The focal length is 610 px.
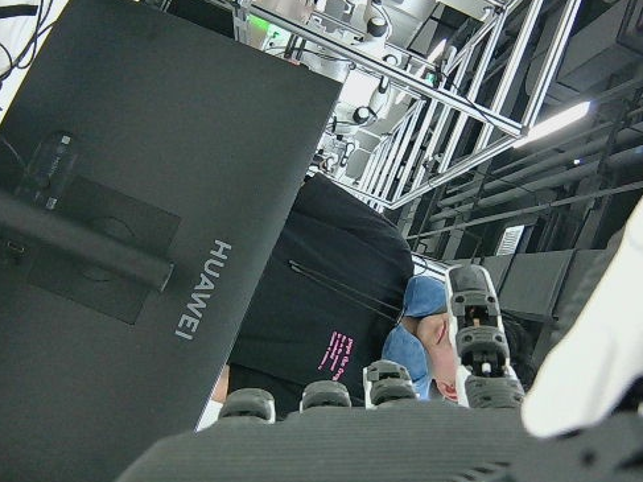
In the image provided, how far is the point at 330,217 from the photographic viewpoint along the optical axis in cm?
144.9

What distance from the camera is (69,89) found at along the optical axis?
67.1 centimetres

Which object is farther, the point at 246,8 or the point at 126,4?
the point at 246,8

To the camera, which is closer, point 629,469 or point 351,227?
point 629,469

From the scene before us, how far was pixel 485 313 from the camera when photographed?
21.5 cm

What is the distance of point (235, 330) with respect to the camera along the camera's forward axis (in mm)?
648

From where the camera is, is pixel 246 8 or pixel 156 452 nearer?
pixel 156 452

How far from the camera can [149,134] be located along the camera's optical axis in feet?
2.177

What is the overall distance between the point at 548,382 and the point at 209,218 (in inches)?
22.98

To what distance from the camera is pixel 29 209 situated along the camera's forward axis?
55.9 centimetres

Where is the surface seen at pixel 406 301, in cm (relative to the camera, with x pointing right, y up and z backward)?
(19.4, -13.9, -139.4)

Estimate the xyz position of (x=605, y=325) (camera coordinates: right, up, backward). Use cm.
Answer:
(4.0, -1.2, -8.5)

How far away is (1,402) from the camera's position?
62.2 centimetres

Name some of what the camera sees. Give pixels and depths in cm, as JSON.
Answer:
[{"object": "black monitor", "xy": [124, 221], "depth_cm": 64.9}]

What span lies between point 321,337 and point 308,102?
79.5 cm

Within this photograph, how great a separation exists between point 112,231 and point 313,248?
2.633 ft

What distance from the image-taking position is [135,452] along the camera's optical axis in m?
0.623

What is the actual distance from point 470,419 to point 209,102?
2.003 feet
